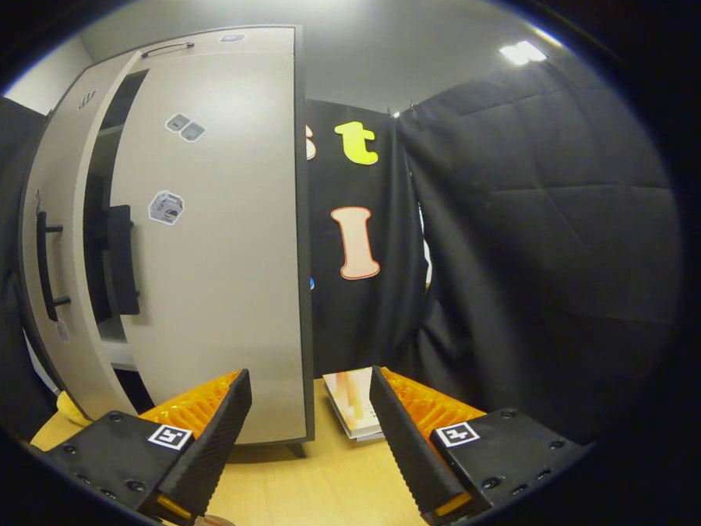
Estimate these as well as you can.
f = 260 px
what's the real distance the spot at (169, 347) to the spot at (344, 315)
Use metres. 0.709
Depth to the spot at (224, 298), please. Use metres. 0.287
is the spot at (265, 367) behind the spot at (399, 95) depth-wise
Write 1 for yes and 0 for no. 0
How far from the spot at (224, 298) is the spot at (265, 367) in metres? 0.132
